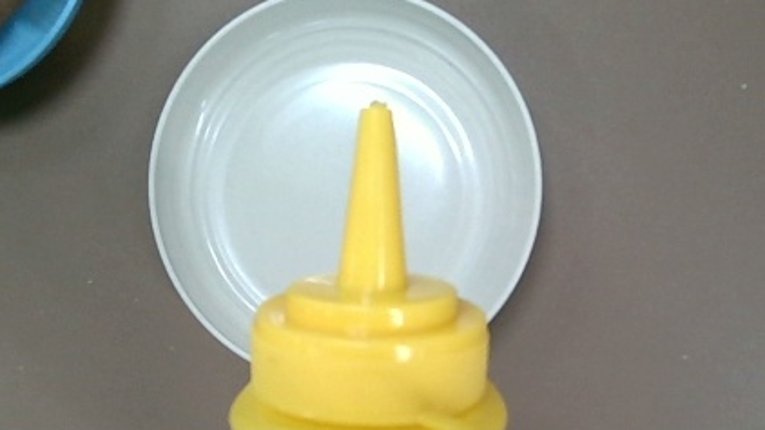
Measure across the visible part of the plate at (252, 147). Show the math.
Actual span ≈ 19.7 cm
Opposite edges: (149, 193), (534, 130)
Span in pixels = √((534 - 149)² + (193 - 130)²) = 390 px
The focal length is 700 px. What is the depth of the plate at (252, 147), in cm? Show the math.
Distance from the camera = focal length × actual span / span in pixels = 700 × 19.7 / 390 = 35.4 cm
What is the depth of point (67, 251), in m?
0.39
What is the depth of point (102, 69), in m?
0.38
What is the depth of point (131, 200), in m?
0.39
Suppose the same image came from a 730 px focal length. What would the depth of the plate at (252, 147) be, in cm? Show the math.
Distance from the camera = focal length × actual span / span in pixels = 730 × 19.7 / 390 = 36.9 cm
